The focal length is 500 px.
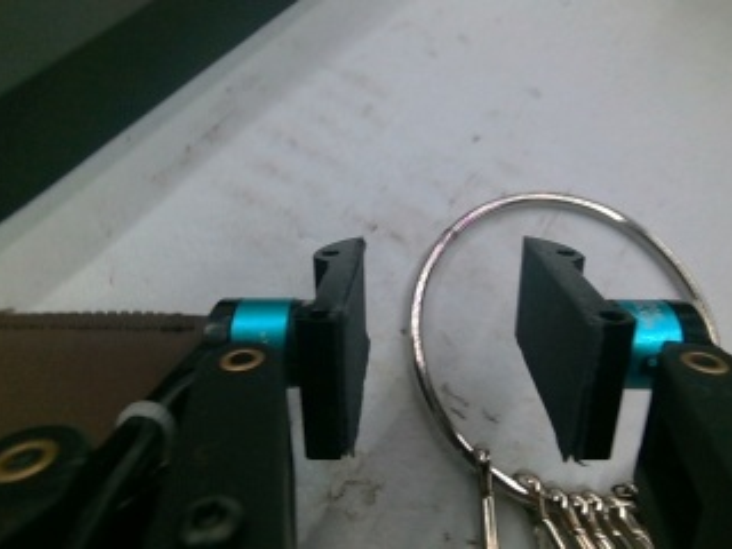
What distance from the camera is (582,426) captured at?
74 millimetres

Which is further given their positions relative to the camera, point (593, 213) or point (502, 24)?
point (502, 24)

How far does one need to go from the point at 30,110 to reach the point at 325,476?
0.107m

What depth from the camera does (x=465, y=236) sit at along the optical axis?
14.1cm

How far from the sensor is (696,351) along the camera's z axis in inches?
2.62

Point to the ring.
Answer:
(534,204)

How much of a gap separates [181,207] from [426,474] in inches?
3.65

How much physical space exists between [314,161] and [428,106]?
0.142 ft

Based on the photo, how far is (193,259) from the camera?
0.130 m

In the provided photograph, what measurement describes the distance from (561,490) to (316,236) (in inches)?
3.47

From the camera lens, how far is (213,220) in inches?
5.33

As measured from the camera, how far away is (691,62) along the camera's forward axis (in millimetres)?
183

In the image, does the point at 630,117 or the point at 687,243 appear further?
the point at 630,117

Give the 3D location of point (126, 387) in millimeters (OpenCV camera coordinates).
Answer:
(-42, 20, 91)

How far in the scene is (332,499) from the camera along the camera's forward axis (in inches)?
4.31

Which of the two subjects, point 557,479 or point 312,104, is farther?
point 312,104

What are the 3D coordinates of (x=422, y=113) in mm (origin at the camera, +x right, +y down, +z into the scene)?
(18, -52, 158)

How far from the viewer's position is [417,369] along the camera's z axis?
123 millimetres
